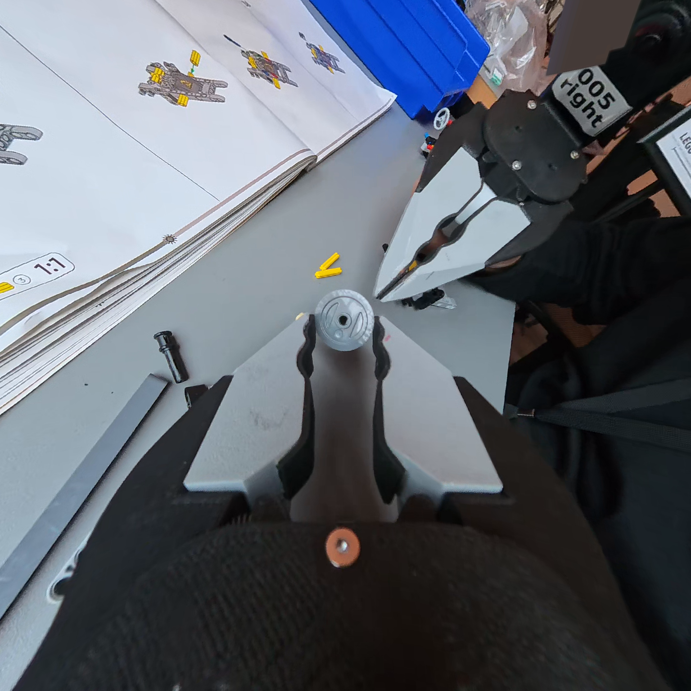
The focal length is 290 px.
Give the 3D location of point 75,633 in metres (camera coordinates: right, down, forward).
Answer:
(-0.041, 0.043, 0.044)

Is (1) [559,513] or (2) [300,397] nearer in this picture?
(1) [559,513]

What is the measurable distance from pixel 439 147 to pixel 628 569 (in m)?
0.310

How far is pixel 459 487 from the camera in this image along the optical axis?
0.063m

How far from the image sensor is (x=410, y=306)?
0.234 m

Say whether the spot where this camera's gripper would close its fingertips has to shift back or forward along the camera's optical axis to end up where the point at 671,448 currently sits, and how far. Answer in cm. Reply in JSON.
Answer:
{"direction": "forward", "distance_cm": 6.3}

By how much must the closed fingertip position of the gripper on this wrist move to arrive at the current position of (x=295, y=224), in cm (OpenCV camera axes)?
(-3.7, -7.4, 6.2)

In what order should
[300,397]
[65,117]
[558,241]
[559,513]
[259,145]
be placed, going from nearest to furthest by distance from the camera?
[559,513] < [300,397] < [65,117] < [259,145] < [558,241]

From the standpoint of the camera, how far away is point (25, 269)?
0.113 meters

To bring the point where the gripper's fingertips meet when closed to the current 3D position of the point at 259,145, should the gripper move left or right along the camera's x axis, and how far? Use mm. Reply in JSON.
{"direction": "left", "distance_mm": 61}

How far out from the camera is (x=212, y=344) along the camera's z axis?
14.7 centimetres

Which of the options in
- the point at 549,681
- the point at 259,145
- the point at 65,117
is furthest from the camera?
the point at 259,145

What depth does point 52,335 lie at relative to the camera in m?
0.112

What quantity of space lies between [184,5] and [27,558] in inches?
14.89

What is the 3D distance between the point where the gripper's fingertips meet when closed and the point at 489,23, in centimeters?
75.4

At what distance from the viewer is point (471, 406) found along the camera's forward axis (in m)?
0.083

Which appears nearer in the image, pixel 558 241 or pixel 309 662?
pixel 309 662

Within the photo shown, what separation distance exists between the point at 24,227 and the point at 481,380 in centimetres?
30.6

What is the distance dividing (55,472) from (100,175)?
13.9cm

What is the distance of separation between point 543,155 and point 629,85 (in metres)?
0.041

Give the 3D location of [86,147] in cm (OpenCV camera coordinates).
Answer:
(-13.2, -10.1, 14.8)

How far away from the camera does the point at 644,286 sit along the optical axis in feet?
1.071

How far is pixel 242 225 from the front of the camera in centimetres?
18.8

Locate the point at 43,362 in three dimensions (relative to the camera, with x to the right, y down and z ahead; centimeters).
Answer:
(-11.4, 0.6, 10.9)

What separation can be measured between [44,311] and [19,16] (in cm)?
18.0

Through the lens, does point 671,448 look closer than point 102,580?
No

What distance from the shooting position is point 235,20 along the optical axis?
275mm
